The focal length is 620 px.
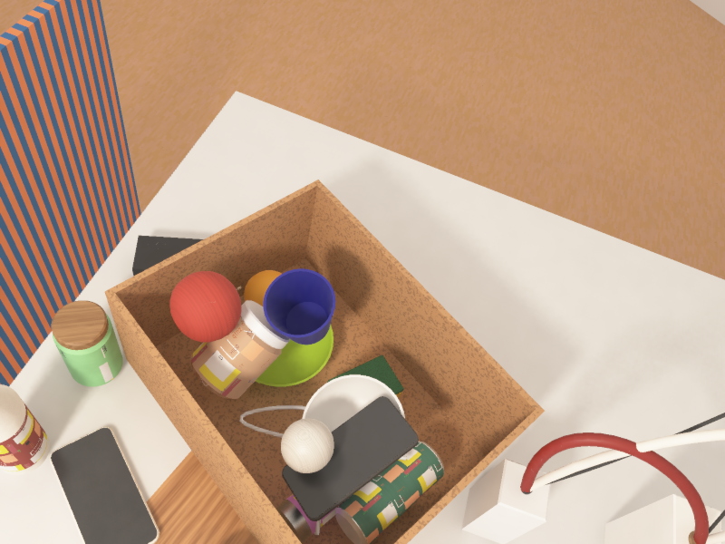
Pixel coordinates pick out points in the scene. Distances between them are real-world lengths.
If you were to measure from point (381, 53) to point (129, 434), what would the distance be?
2.174 meters

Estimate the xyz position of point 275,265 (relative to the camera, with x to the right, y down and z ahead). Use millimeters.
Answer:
(-126, -10, 898)

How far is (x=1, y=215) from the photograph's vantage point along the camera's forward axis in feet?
3.475

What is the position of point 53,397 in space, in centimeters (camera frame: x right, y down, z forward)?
(-38.3, 15.6, 77.6)

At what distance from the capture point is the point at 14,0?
7.843 ft

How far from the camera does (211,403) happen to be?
31.59 inches

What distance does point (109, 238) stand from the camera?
1469mm

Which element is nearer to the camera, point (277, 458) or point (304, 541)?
point (304, 541)

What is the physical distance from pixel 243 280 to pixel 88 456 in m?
0.289

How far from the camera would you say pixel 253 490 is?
1.940 feet

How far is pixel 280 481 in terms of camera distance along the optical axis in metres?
0.763

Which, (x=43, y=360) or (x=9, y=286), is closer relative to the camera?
(x=43, y=360)

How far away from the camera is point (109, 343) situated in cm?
73.4

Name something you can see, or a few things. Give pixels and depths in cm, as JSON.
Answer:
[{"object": "jar", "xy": [238, 354], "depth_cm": 72.0}, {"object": "phone", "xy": [102, 490], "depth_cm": 71.8}, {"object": "ball", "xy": [307, 445], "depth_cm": 64.2}, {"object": "cup", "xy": [300, 306], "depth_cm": 77.7}]

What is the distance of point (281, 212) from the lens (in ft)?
2.627

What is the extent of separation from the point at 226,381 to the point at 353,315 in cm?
24.3

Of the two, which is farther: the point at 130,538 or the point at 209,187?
the point at 209,187

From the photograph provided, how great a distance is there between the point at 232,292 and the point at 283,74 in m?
1.908
